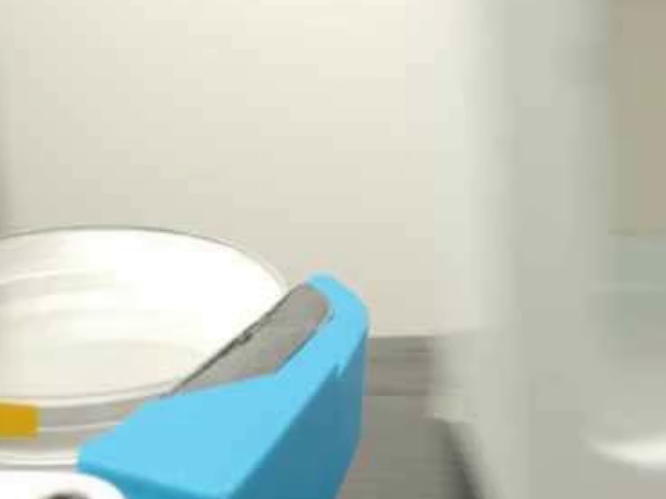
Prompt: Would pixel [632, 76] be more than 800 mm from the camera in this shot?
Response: no

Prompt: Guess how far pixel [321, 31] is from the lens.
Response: Maybe 1075 mm.

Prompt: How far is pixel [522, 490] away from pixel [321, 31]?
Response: Straight line: 868 mm.

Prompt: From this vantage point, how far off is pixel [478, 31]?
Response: 276 mm, roughly.

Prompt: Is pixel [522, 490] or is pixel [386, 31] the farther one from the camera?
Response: Pixel [386, 31] is deeper.

